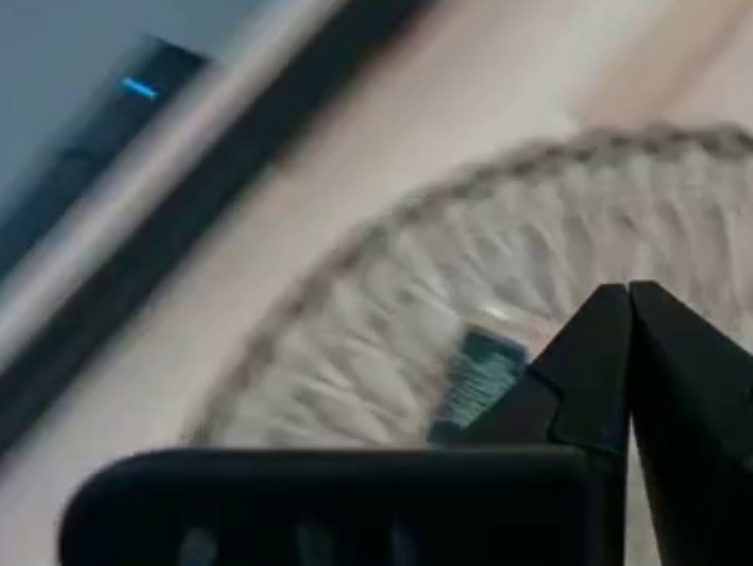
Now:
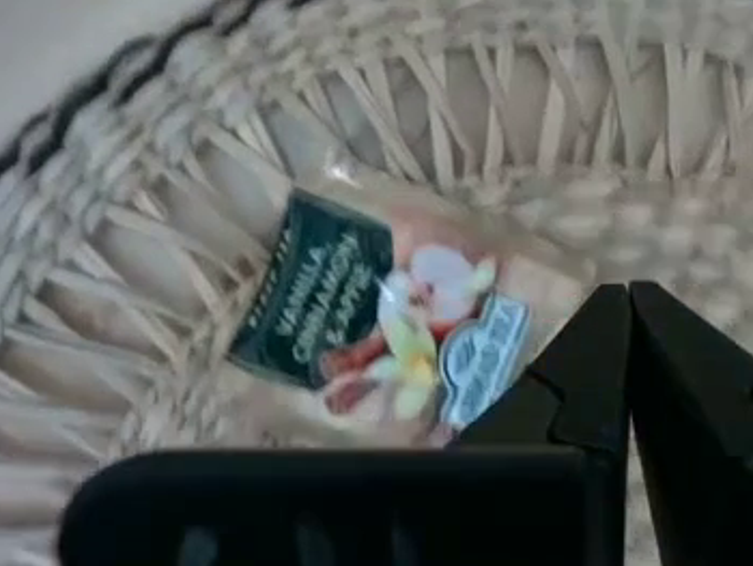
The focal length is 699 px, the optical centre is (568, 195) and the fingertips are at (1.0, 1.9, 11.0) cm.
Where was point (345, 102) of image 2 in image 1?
[495, 260]
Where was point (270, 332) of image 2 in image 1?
[448, 426]
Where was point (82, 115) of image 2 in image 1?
[333, 276]
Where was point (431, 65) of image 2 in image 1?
[553, 231]
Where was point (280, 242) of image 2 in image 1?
[456, 361]
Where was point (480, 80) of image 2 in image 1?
[589, 240]
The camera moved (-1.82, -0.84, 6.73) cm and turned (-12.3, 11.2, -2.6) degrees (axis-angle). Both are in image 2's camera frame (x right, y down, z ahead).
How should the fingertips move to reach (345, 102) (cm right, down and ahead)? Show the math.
Same point in image 1: (495, 260)
Lens distortion: small
Without the rotation = (495, 260) rotated by (12.3, -11.2, 2.6) degrees = (352, 102)
Parallax in x = 352 - 345 = 7 px, too small to triangulate
Depth ≈ 16.9 cm
Right of the camera = (x - centre x) · depth / focal length = (345 - 568) · 16.9 / 699 = -5.4 cm
Down from the camera = (y - centre y) · depth / focal length = (102 - 195) · 16.9 / 699 = -2.2 cm
From the fingertips = (right, down, depth) - fingertips = (-5.4, -2.2, 16.9) - (1.0, 1.9, 11.0) = (-6.4, -4.1, 5.9) cm
Between the fingers? no
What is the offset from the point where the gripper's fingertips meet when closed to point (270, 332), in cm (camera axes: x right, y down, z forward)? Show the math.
Same point in image 1: (448, 426)
Lens distortion: small
Without the rotation = (448, 426) rotated by (12.3, -11.2, 2.6) degrees = (302, 267)
Parallax in y = 267 - 332 = -65 px
Pixels from centre = 267 - 195 = 72 px
Depth = (focal length · move down - pixels from centre · move ahead) / parallax = (699 · (-0.84) - 72 · 6.73) / (-65) = (-587.16 - 484.56) / (-65) = -1071.72 / (-65) = 16.5 cm
Right of the camera = (x - centre x) · depth / focal length = (270 - 568) · 16.5 / 699 = -7.0 cm
Down from the camera = (y - centre y) · depth / focal length = (332 - 195) · 16.5 / 699 = 3.2 cm
From the fingertips = (right, down, depth) - fingertips = (-7.0, 3.2, 16.5) - (1.0, 1.9, 11.0) = (-8.0, 1.3, 5.5) cm
Between the fingers? no
